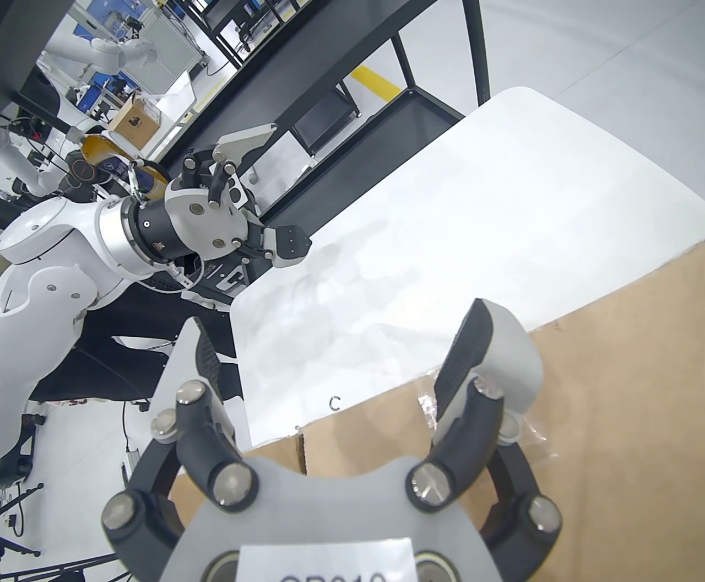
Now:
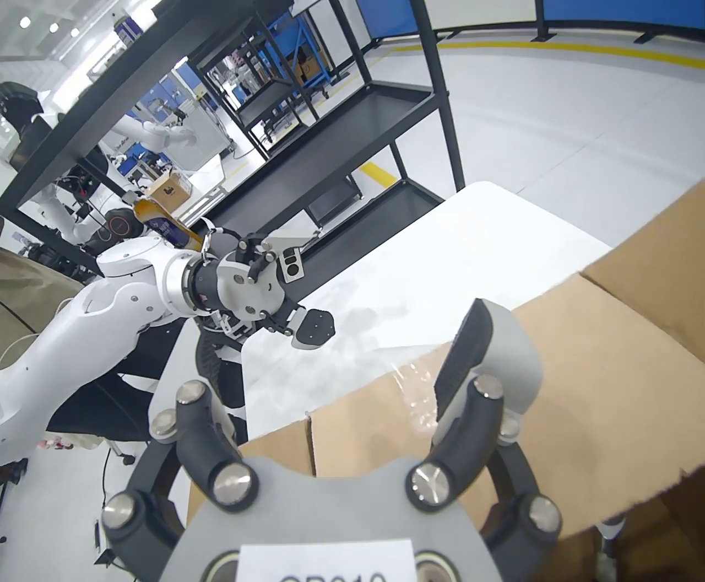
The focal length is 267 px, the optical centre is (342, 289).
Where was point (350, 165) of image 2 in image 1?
[339, 69]
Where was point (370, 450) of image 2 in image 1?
hidden
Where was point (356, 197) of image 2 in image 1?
[352, 115]
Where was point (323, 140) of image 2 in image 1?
[305, 38]
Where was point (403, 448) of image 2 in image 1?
hidden
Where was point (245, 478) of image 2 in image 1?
on the gripper
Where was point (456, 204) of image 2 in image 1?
[478, 121]
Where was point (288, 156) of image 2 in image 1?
[263, 62]
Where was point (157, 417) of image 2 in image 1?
on the gripper
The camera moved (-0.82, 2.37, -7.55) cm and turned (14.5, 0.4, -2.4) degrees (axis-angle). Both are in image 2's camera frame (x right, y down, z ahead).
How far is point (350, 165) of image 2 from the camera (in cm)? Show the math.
Same point in image 1: (339, 69)
Lens distortion: too large to triangulate
Depth by eye ≈ 53.6 cm
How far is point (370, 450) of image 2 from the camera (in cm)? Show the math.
Same point in image 1: hidden, so can't triangulate
Depth by eye ≈ 17.3 cm
